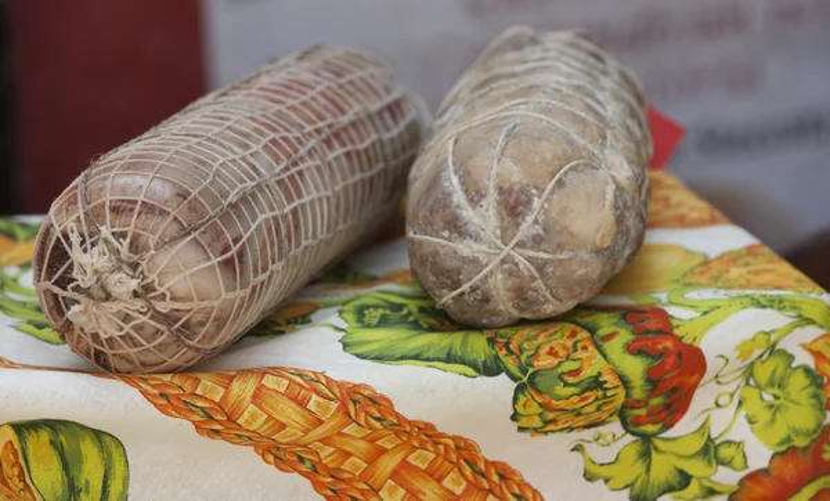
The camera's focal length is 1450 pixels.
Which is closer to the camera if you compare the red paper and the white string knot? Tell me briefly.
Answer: The white string knot is closer.
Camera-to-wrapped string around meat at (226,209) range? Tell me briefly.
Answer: Around 71.8 cm.
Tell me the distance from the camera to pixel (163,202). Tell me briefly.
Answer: Depth: 69.7 cm.
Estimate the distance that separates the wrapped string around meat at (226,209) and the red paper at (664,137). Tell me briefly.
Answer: Around 44.8 cm, point to point.
